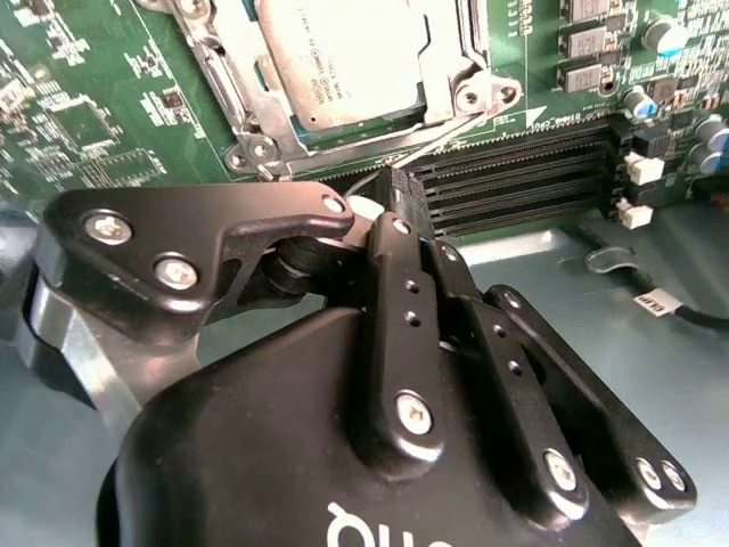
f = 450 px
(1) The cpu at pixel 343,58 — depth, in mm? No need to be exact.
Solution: 131
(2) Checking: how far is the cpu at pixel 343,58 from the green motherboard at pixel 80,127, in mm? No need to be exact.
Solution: 95
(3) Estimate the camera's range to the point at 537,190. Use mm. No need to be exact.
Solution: 170
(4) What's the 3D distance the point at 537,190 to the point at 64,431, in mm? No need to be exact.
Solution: 215
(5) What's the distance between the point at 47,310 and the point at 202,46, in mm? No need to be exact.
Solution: 92
